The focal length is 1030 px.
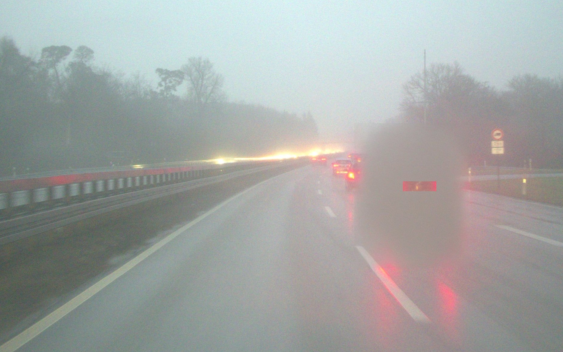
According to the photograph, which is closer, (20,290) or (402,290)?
(20,290)

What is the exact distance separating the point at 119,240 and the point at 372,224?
19.2 feet

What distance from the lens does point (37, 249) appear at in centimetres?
1625

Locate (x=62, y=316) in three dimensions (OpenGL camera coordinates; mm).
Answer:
(-2098, -1339, -9888)

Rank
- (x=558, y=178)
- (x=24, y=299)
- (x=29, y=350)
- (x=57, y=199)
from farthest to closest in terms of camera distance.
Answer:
(x=558, y=178)
(x=57, y=199)
(x=24, y=299)
(x=29, y=350)

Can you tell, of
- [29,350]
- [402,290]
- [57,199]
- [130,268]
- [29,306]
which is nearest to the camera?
[29,350]

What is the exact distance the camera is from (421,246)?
21.5 m

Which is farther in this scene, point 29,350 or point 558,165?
point 558,165

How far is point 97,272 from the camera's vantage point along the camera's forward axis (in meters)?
13.8

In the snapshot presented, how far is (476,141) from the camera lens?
5234cm

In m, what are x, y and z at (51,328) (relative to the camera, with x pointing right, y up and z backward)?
(-2.09, -1.38, -9.40)

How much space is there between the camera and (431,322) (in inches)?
395

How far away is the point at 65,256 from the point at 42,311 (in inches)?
192

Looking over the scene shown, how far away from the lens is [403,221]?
21.5 metres

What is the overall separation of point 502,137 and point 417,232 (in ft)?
105

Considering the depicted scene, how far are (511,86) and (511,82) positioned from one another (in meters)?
0.18

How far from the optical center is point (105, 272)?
13875 mm

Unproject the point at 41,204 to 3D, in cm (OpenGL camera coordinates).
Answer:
(-378, -45, -1627)

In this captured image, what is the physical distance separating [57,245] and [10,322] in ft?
21.9

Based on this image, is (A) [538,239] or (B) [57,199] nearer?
(B) [57,199]

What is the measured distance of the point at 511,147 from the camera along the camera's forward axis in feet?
171

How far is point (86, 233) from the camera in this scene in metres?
19.7

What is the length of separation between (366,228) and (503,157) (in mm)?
31939
